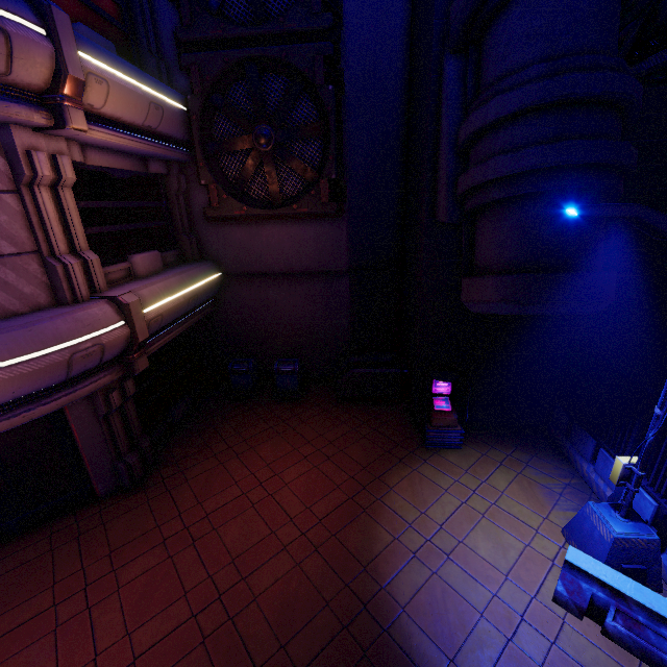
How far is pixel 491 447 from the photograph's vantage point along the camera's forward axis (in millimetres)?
8977

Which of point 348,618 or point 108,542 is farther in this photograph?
point 108,542

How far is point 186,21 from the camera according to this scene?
27.1 ft

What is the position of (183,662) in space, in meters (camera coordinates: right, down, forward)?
(-2.22, 4.89, 4.96)

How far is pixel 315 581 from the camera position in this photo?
5.96 meters

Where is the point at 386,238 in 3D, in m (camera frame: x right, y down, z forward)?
(1.92, -3.48, 12.18)

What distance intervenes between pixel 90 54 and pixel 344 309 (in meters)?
8.50

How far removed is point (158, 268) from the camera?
938 centimetres

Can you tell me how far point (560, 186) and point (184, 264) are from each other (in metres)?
9.90

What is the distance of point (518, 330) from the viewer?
885 centimetres

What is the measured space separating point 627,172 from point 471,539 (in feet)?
23.5

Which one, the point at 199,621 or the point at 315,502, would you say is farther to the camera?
the point at 315,502

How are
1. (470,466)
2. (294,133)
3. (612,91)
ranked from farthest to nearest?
1. (294,133)
2. (470,466)
3. (612,91)

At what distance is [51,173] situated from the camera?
5914 mm

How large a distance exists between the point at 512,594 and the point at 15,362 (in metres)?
8.94

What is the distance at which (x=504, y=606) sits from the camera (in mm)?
5488

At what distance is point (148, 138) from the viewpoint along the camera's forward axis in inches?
327

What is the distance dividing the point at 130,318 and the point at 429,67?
28.2 ft

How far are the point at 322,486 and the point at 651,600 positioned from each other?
5766 millimetres

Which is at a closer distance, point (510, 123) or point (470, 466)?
point (510, 123)

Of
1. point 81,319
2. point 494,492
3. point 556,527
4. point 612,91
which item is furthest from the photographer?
point 494,492

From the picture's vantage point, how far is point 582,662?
4793 millimetres

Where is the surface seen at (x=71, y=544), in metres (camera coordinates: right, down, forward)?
(-5.34, 4.30, 6.79)
